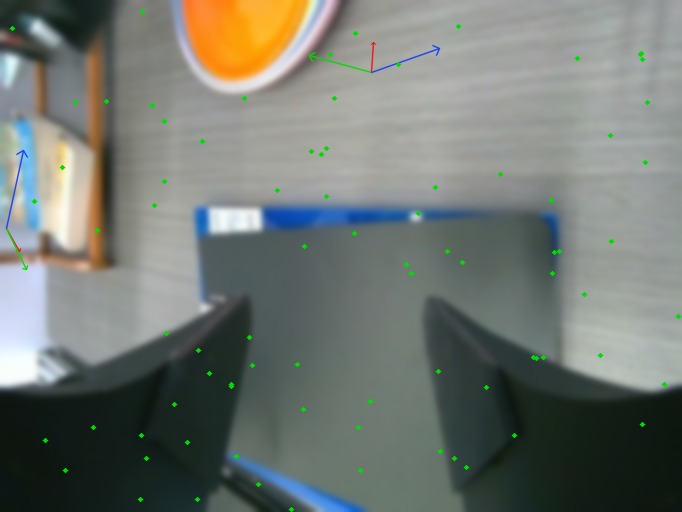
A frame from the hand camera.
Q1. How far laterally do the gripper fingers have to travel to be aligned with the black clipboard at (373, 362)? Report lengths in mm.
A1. It comes to 24 mm right.

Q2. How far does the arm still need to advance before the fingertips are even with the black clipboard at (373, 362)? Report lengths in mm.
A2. The black clipboard at (373, 362): 48 mm.

